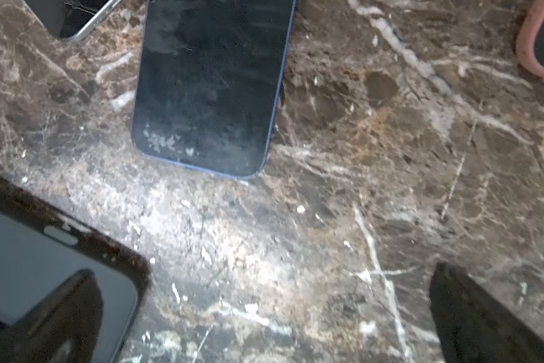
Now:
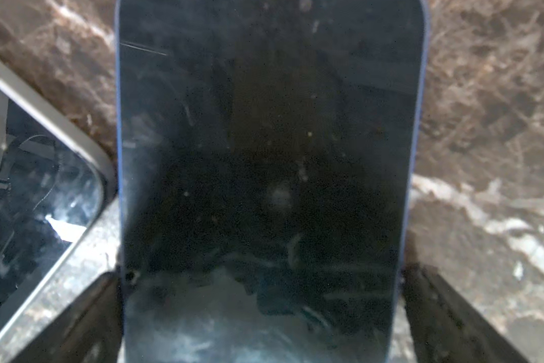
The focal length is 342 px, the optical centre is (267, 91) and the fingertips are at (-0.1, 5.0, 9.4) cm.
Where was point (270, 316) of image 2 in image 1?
[221, 33]
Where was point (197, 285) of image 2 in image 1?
[185, 8]
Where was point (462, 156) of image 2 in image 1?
out of view
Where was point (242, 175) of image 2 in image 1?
out of view
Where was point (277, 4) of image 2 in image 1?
out of view
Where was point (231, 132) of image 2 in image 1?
out of view
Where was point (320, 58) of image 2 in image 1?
out of view
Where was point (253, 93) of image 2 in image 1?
out of view
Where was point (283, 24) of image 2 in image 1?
out of view
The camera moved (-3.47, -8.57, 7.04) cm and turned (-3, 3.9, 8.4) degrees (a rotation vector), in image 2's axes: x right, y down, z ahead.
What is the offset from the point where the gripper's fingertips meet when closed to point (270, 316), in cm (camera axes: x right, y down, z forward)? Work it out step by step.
Same point in image 1: (221, 33)
Lens distortion: small
Without the rotation = (221, 33) rotated by (3, -3.9, -8.4) degrees = (187, 23)
Parallax in y = 23 - 316 = -293 px
Pixels from centre = 23 - 91 = -68 px
Depth = (focal length · move down - pixels from centre · move ahead) / parallax = (342 · (-8.57) - (-68) · 7.04) / (-293) = (-2930.94 - (-478.72)) / (-293) = -2452.22 / (-293) = 8.4 cm
Right of the camera ≈ 0.1 cm
Down from the camera ≈ 5.2 cm
Offset = (right, down, depth) - fingertips = (0.1, 5.2, 8.4) - (-0.1, 5.0, 9.4) = (0.2, 0.2, -1.0) cm
Between the fingers? yes
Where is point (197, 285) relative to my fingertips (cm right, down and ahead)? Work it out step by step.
Same point in image 1: (185, 8)
Lens distortion: small
Without the rotation = (185, 8) rotated by (3, -3.9, -8.4) degrees = (146, 2)
Parallax in y = 2 - 285 = -283 px
Pixels from centre = 2 - 91 = -89 px
Depth = (focal length · move down - pixels from centre · move ahead) / parallax = (342 · (-8.57) - (-89) · 7.04) / (-283) = (-2930.94 - (-626.56)) / (-283) = -2304.38 / (-283) = 8.1 cm
Right of the camera ≈ -1.7 cm
Down from the camera ≈ 4.3 cm
Offset = (right, down, depth) - fingertips = (-1.7, 4.3, 8.1) - (-0.1, 5.0, 9.4) = (-1.6, -0.7, -1.3) cm
Between the fingers? maybe
